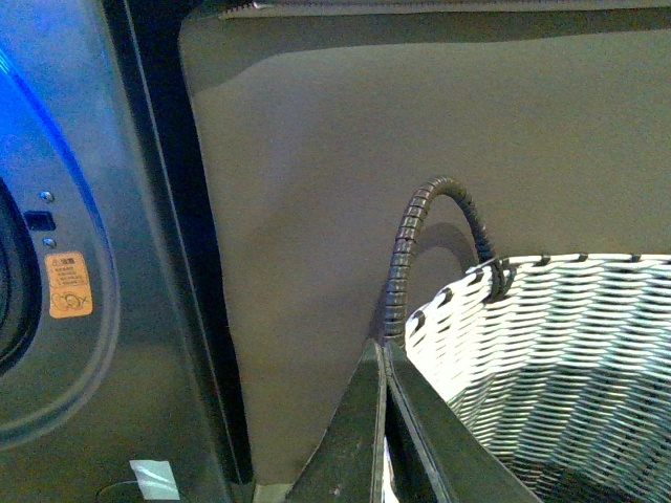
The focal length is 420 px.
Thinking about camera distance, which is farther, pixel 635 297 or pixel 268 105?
pixel 635 297

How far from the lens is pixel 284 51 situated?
0.859ft

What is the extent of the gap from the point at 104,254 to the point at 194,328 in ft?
0.316

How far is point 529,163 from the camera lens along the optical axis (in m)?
0.296

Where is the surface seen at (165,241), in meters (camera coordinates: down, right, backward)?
(-0.011, -0.128, -0.313)

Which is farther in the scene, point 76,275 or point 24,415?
point 24,415

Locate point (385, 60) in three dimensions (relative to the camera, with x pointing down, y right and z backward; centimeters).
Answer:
(-12.4, 3.1, -26.3)

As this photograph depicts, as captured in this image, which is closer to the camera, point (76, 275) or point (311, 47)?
point (311, 47)

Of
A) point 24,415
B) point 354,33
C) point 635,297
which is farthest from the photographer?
point 24,415

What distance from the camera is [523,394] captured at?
40.8cm

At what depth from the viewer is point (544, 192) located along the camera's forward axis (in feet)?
1.005

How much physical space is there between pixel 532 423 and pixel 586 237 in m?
0.216

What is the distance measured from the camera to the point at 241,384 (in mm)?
417

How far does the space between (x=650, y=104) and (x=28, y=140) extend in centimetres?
41.2

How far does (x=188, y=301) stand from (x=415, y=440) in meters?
0.313

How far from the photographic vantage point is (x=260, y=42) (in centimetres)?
26.0

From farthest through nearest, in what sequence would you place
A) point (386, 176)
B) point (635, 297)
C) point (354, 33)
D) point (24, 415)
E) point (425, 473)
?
point (24, 415) → point (635, 297) → point (386, 176) → point (354, 33) → point (425, 473)

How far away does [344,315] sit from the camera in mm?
366

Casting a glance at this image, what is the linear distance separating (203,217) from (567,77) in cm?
28.0

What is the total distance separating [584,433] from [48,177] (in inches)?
20.79

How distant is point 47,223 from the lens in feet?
0.997

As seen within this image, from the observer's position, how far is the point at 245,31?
0.257 m

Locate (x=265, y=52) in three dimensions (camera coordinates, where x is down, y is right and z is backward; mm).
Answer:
(-129, -44, -263)
